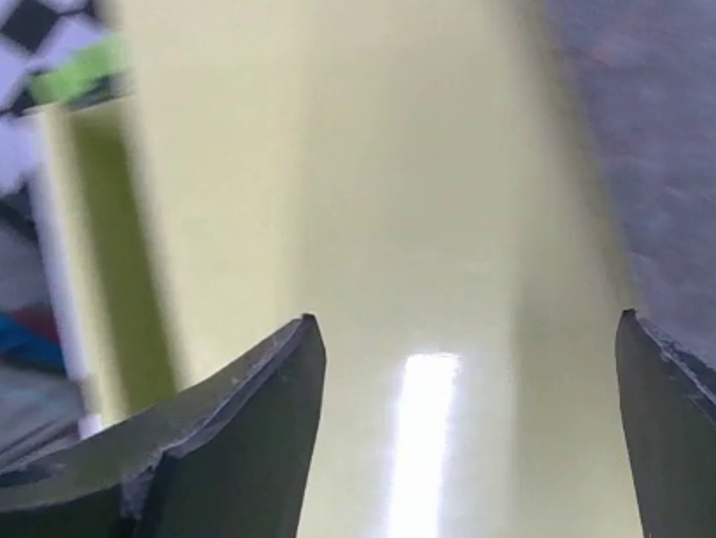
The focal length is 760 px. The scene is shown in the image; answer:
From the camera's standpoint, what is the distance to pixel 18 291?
48.8 cm

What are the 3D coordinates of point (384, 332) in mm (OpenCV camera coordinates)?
(10, 21, 251)

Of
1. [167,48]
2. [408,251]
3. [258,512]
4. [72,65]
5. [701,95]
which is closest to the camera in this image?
[258,512]

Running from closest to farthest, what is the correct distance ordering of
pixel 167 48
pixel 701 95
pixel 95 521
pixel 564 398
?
pixel 95 521, pixel 564 398, pixel 167 48, pixel 701 95

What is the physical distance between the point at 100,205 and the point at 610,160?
0.879ft

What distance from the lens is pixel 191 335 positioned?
26.7cm

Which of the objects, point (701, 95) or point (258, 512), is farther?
point (701, 95)

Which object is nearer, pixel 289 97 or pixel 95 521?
pixel 95 521

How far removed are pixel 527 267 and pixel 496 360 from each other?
3.1 cm

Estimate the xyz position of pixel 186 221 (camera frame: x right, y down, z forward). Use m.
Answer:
(-0.058, -0.016, 0.272)

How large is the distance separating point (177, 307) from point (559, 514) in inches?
5.64

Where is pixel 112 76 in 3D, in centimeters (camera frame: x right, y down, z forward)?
(-11.2, -9.0, 37.1)

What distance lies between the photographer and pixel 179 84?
0.28 meters

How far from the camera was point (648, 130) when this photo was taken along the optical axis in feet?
1.37

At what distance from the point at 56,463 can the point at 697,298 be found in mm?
383

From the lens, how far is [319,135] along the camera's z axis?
263 mm

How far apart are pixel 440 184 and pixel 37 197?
0.945ft

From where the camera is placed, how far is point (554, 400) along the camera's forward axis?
230 millimetres

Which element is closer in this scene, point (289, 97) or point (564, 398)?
point (564, 398)

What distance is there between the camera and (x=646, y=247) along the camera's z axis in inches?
16.10

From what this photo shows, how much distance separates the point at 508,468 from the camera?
0.23 meters

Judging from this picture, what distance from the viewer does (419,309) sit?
9.75 inches

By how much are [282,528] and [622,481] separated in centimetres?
13.8
